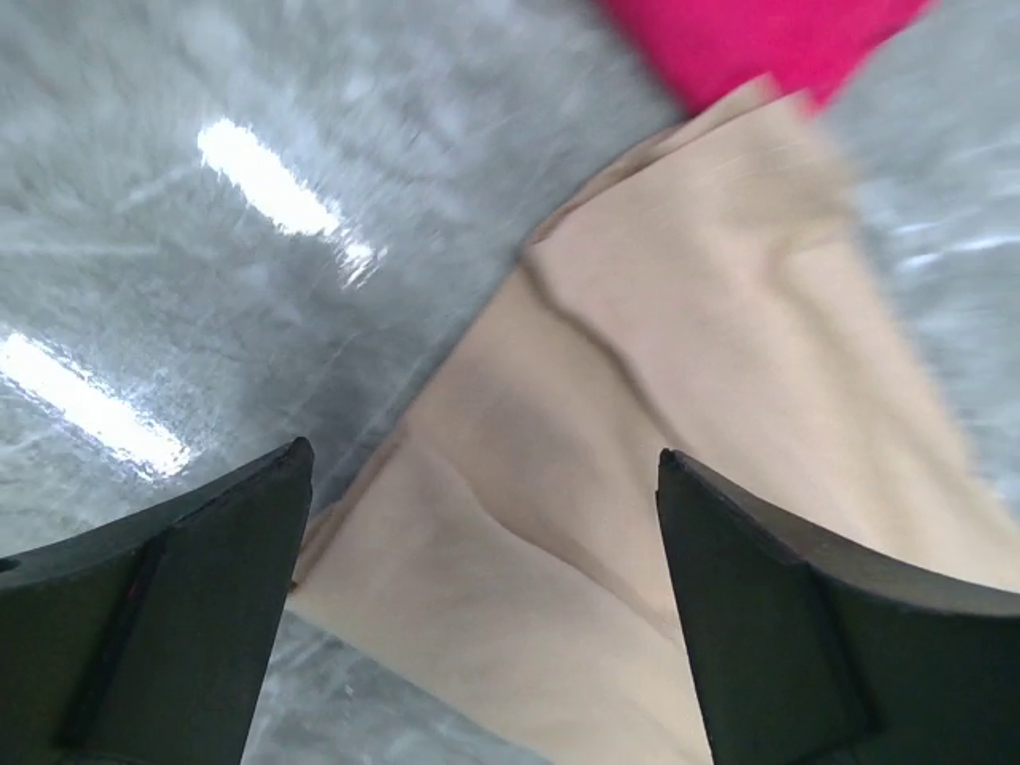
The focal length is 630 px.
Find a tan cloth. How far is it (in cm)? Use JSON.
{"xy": [692, 309], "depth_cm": 23.9}
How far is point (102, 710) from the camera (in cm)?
7.4
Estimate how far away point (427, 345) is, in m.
0.209
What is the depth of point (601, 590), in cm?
24.7
